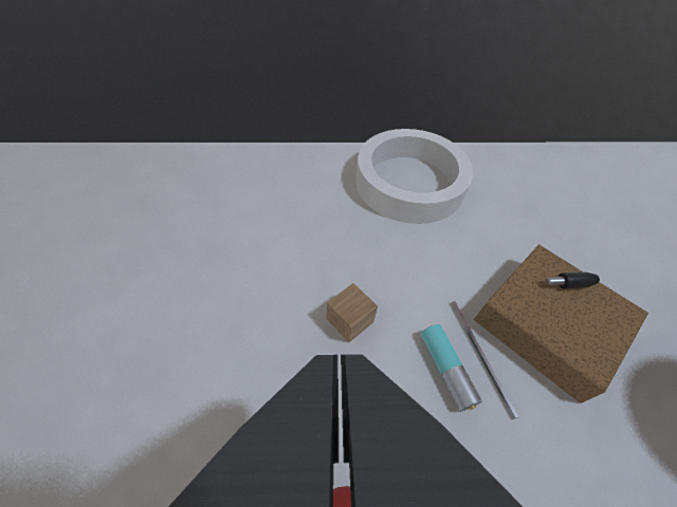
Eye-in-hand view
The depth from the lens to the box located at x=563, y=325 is 0.217 m.
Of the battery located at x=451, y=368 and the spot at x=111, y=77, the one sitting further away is the spot at x=111, y=77.
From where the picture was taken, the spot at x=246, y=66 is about 2.156 m away.
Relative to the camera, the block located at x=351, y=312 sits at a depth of 0.220 m.
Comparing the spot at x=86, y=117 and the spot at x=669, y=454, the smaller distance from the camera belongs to the spot at x=669, y=454.
